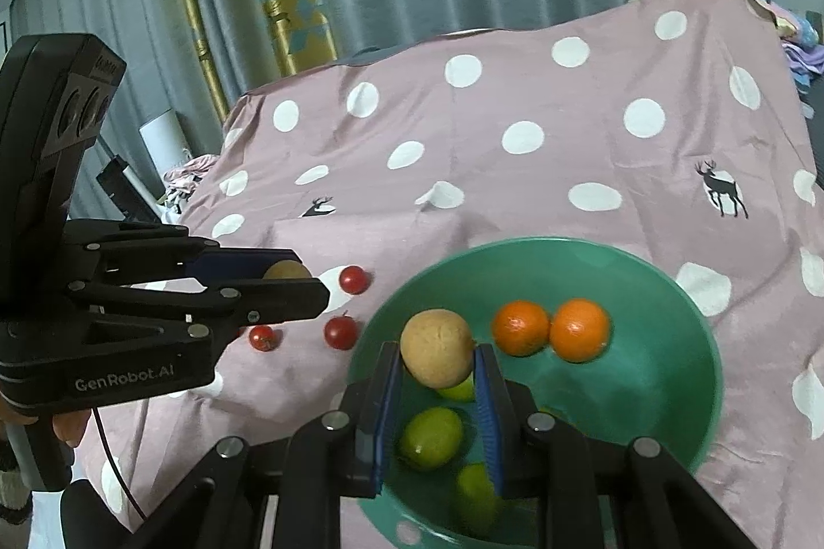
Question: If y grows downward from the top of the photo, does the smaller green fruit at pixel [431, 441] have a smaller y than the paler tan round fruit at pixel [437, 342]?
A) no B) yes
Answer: A

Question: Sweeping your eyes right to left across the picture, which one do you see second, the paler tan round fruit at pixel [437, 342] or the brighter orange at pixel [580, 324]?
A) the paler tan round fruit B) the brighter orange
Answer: A

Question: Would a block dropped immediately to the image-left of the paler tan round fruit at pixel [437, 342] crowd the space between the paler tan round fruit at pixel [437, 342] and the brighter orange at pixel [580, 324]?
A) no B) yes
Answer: A

